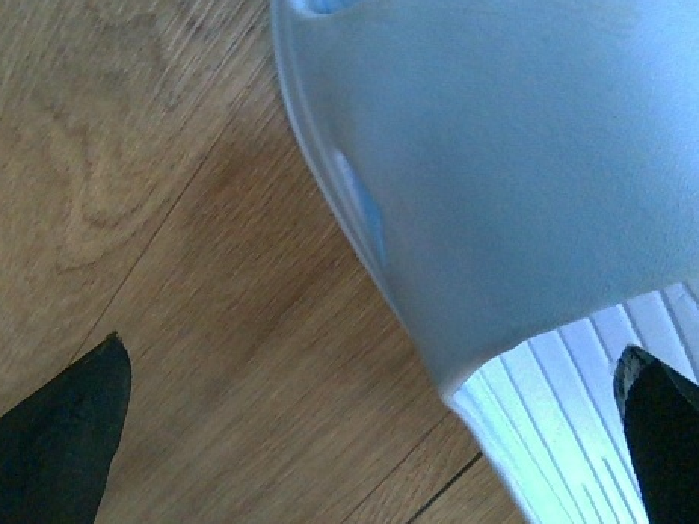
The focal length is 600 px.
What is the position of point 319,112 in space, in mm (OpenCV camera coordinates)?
(-7, -36, 144)

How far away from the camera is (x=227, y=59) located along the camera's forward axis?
165 mm

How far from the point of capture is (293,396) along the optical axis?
207 millimetres

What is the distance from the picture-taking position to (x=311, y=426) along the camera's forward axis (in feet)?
0.695

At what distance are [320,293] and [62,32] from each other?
10.9cm

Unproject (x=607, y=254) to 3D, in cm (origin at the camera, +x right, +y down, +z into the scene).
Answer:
(4.2, -0.1, 10.1)

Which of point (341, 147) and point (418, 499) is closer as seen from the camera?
point (341, 147)

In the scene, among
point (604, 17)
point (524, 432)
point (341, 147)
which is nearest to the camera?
point (604, 17)

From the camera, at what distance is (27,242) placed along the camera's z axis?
0.188m

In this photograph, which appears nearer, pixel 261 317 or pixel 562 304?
pixel 562 304

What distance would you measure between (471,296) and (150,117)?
0.111 metres

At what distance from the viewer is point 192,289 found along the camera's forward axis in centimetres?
19.3

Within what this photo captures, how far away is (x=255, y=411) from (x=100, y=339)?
58 millimetres

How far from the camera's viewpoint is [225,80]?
0.168 metres

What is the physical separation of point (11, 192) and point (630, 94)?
173 millimetres

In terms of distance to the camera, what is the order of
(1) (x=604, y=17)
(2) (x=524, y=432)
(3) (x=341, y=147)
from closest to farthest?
(1) (x=604, y=17), (3) (x=341, y=147), (2) (x=524, y=432)

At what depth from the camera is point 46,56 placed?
6.57 inches

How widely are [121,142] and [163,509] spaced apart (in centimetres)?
13.8

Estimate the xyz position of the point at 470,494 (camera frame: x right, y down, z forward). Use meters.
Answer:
(0.043, 0.082, 0.219)

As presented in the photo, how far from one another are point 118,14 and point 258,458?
153mm

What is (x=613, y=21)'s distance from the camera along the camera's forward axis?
0.103 metres

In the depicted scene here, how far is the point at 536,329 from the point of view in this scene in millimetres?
106

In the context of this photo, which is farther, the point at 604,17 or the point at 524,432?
the point at 524,432
